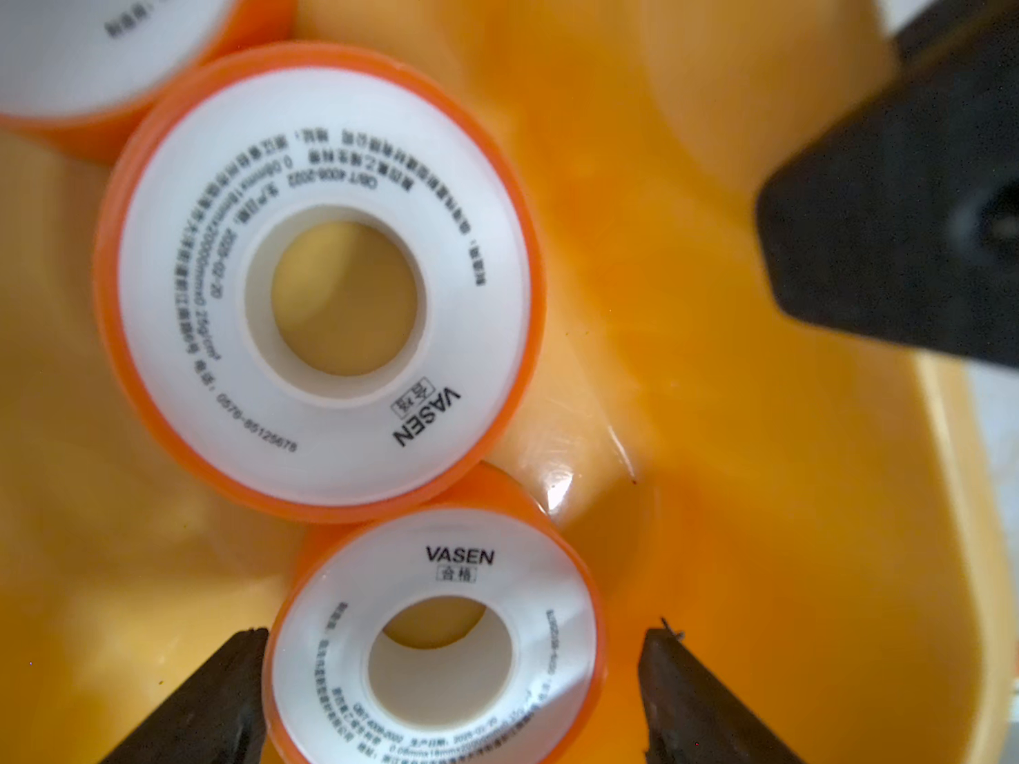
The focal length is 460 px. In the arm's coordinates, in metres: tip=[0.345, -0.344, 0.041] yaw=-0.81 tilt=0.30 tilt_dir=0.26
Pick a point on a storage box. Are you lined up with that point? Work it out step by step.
Storage box: at (783, 503)
Spot straight below the gripper: (445, 662)
Gap right in the picture: about 0.059 m
Gap up in the picture: about 0.035 m
Picture right, in the arm's axes = (cos(yaw), sin(yaw)) = (cos(-0.81), sin(-0.81)) = (0.689, -0.724)
Picture up, in the arm's axes = (-sin(yaw), cos(yaw)) = (0.724, 0.689)
Move = gap right * picture right + gap up * picture up = 0.059 * (0.689, -0.724) + 0.035 * (0.724, 0.689) = (0.066, -0.019) m
New position = tip + move = (0.345, -0.344) + (0.066, -0.019) = (0.411, -0.363) m
Length of the move = sqrt(0.066^2 + (-0.019)^2) = 0.069 m
Lined up (within 0.02 m)? 0.069 >= 0.02, so no
